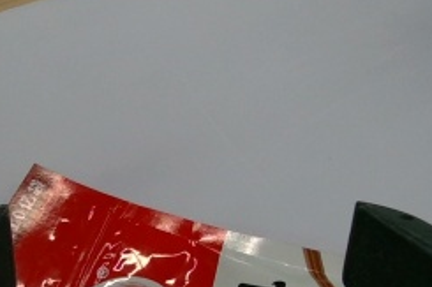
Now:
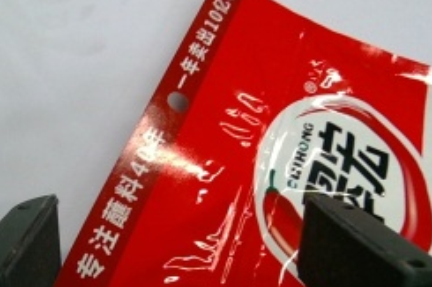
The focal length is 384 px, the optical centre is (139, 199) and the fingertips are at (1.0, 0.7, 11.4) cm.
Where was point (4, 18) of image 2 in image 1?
out of view
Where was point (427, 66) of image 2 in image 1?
[225, 231]
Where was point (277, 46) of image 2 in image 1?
[76, 233]
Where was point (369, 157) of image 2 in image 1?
out of view
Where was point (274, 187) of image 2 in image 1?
out of view
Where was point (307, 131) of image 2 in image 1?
out of view
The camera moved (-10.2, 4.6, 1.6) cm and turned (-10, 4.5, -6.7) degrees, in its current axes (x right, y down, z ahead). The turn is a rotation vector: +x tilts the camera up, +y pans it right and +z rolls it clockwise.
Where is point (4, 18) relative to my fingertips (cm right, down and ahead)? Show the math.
Same point in image 1: out of view, so can't triangulate
Depth by eye ≈ 17.3 cm
Right of the camera = (x − centre x) × depth ÷ focal length = (4 − 139) × 17.3 ÷ 384 = -6.1 cm
Down from the camera = (y − centre y) × depth ÷ focal length = (18 − 199) × 17.3 ÷ 384 = -8.2 cm
Offset = (right, down, depth) − fingertips = (-6.1, -8.2, 17.3) − (1.0, 0.7, 11.4) = (-7.1, -8.9, 5.9) cm
If I closed now, would that point be between the fingertips? no
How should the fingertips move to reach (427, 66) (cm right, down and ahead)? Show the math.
Same point in image 1: (225, 231)
Lens distortion: small
Without the rotation = (225, 231) rotated by (10, -4.5, 6.7) degrees = (193, 172)
Shift in x = 193 − 427 = -234 px
Pixels from centre = 193 − 139 = 54 px
Depth = (focal length × move right − pixels from centre × move ahead) ÷ shift = (384 × (-10.2) − 54 × 1.6) ÷ (-234) = (-3916.8 − 86.4) ÷ (-234) = -4003.2 ÷ (-234) = 17.1 cm
Right of the camera ≈ 13.0 cm
Down from the camera ≈ -6.0 cm
Offset = (right, down, depth) − fingertips = (13.0, -6.0, 17.1) − (1.0, 0.7, 11.4) = (12.0, -6.7, 5.7) cm
If I closed now, would that point be between the fingertips? no
